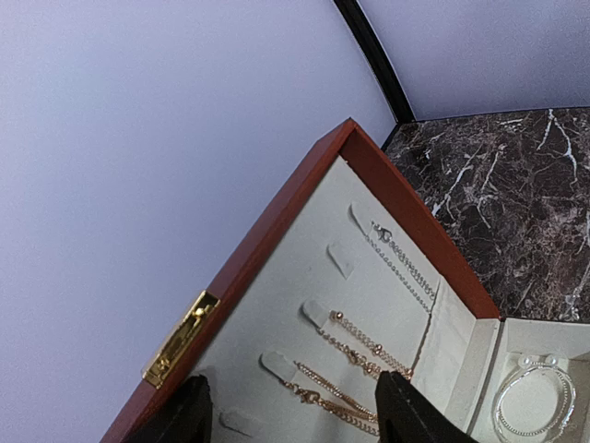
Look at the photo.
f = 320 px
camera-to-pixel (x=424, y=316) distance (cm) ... 16
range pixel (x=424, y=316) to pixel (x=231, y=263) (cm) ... 12
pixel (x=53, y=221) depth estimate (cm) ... 26
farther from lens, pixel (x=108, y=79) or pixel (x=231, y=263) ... pixel (x=108, y=79)
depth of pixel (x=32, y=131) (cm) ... 24
